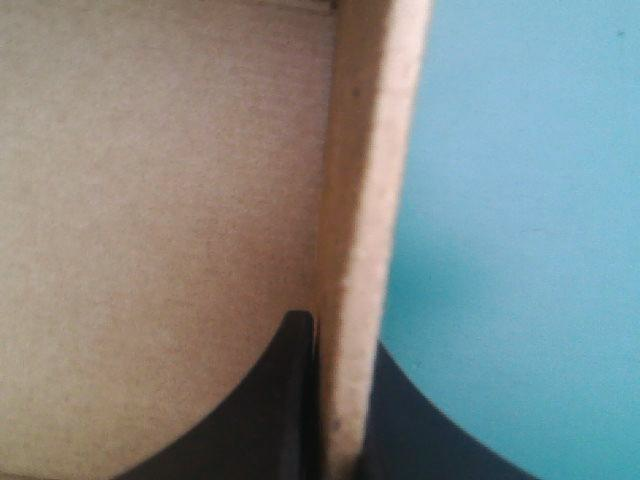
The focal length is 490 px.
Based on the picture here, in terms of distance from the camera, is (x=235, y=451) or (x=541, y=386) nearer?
(x=235, y=451)

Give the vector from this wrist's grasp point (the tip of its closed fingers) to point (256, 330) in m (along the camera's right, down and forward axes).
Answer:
(-0.021, 0.004, 0.033)

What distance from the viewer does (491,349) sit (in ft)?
0.543

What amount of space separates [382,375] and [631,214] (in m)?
0.117

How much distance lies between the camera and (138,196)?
0.492ft

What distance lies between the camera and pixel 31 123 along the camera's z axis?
14.7 centimetres

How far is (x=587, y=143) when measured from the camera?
15.7cm

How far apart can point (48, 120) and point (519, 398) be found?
17.3 centimetres

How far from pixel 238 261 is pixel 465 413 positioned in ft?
0.303

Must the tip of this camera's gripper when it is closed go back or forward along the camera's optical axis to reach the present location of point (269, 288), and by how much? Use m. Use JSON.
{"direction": "forward", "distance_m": 0.032}

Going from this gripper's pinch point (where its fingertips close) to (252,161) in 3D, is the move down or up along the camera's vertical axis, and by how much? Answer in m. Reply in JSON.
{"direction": "up", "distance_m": 0.049}

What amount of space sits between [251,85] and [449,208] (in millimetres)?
74

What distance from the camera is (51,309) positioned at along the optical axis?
6.15 inches

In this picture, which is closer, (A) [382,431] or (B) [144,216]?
(A) [382,431]

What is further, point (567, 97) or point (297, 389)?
point (567, 97)

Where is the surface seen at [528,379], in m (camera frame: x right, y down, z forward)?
(0.070, 0.054, 0.166)

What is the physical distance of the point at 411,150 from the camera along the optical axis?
16.0 centimetres

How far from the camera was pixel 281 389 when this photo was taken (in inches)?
3.27

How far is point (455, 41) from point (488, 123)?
0.028m

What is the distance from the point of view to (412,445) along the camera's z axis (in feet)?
0.221

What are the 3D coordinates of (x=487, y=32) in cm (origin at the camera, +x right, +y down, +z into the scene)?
(5.2, -5.7, 15.5)

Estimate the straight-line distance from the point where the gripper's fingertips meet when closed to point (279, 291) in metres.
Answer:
0.035

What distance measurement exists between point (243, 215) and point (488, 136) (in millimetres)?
81

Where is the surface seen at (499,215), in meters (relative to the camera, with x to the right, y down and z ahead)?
(0.058, 0.000, 0.161)

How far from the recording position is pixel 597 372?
6.50 inches
